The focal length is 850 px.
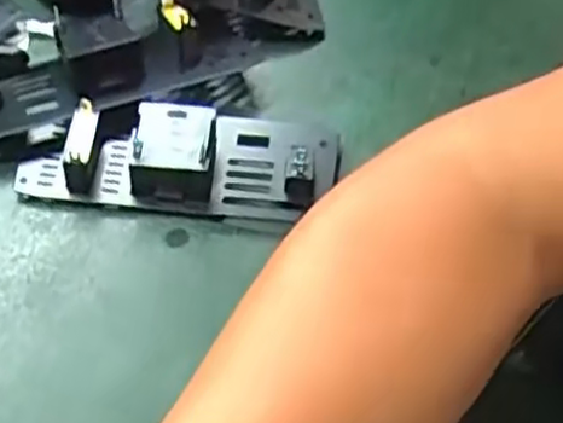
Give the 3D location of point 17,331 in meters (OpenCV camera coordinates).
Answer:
(-0.106, 0.048, 0.331)

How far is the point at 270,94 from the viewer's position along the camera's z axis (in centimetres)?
42.2

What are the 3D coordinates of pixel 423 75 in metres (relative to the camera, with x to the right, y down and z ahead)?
(0.070, -0.067, 0.446)

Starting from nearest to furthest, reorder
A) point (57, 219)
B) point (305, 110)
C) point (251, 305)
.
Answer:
1. point (251, 305)
2. point (57, 219)
3. point (305, 110)

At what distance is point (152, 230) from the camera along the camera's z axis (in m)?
0.368

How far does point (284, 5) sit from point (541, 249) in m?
0.211

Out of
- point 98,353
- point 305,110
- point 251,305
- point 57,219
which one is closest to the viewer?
point 251,305

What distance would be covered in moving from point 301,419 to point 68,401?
0.348ft

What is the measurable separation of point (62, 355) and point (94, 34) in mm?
153

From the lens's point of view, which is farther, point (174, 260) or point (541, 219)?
point (174, 260)

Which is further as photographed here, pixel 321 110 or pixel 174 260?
pixel 321 110

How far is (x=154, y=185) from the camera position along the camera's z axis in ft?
1.200

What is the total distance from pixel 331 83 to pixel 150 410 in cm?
19.3

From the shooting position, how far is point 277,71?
43.1 cm

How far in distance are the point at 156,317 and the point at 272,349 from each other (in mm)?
87

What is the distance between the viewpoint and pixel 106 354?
329 mm

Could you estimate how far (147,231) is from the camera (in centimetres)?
36.7

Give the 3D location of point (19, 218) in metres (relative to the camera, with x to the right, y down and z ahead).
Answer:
(-0.115, 0.003, 0.367)

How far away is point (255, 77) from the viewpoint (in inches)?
16.74

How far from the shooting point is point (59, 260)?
35.6 centimetres

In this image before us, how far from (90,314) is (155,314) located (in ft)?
0.088

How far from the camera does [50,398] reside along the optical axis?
31.7 cm
